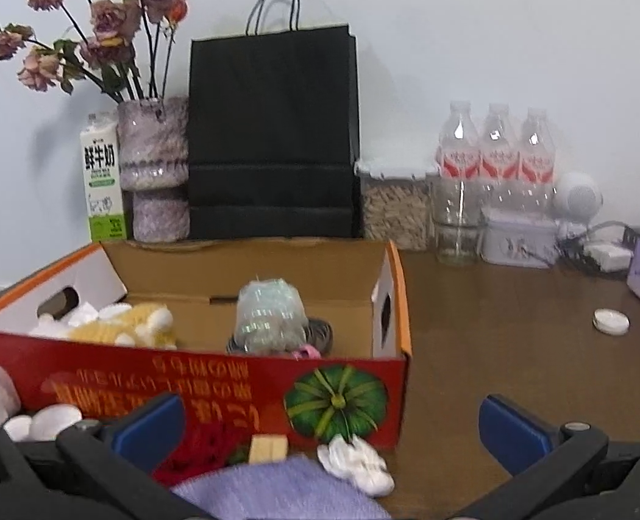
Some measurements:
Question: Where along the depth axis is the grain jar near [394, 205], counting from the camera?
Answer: approx. 0.655m

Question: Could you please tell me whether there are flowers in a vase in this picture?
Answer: Yes, there are flowers in a vase.

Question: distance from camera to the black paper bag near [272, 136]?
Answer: approx. 0.657m

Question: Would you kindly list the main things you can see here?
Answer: I can see a vase of flowers, a milk carton, a black paper bag, a container with a white lid, clear plastic bottles, an open cardboard box with a yellow plush toy in it, and a purple cloth.

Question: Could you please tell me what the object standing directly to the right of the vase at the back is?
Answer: It is a black paper bag with handles.

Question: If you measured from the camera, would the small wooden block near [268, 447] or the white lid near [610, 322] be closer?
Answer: the small wooden block

